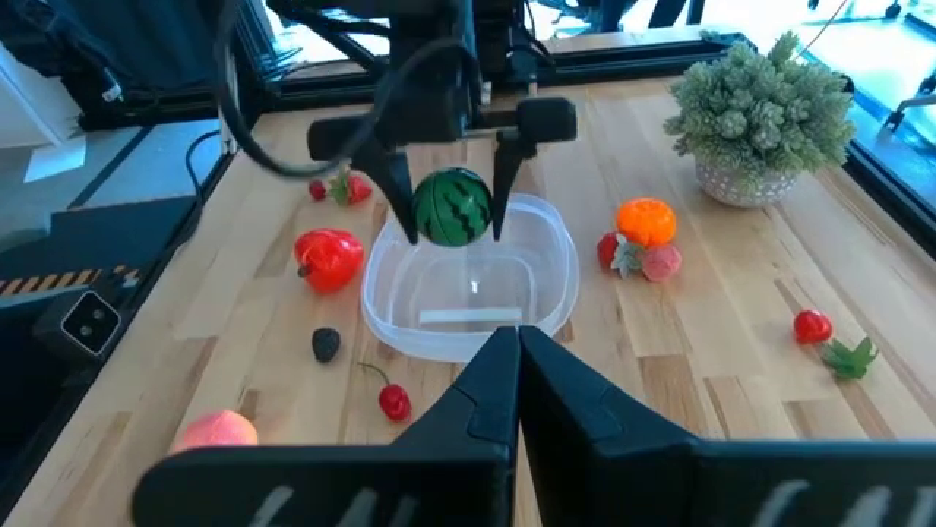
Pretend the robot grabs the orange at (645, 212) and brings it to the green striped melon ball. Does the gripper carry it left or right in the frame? Left
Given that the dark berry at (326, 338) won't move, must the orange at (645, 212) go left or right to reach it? Left
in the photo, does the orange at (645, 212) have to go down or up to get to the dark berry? Down
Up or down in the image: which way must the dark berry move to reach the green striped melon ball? Up
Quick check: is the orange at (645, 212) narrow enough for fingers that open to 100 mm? Yes
